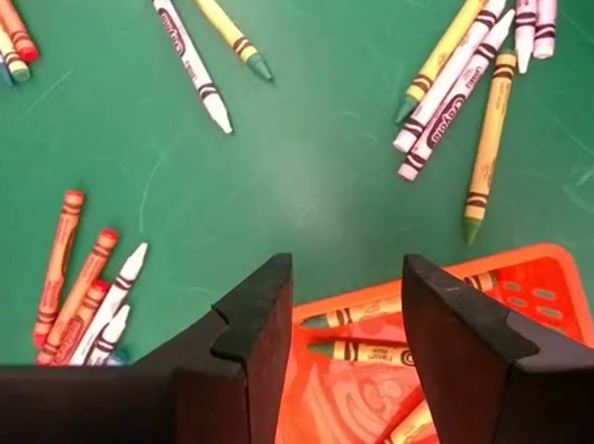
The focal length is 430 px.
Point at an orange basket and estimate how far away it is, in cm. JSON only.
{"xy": [348, 398], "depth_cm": 20.6}
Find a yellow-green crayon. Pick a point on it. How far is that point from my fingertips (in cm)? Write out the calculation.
Where the fingertips would meet: pixel (357, 278), depth ~ 10.9 cm
Yellow-green crayon: pixel (505, 63), depth ~ 19.4 cm
Forward = object depth - fingertip depth = 19.4 - 10.9 = 8.5 cm
Right of the fingertips ~ 7.6 cm
Down from the fingertips ~ -8.4 cm
Straight-line distance = sqrt(forward**2 + right**2 + down**2) = sqrt(8.5**2 + 7.6**2 + (-8.4)**2) = 14.2 cm
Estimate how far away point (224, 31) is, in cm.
21.6
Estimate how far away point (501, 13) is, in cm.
19.8
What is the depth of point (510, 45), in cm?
19.8
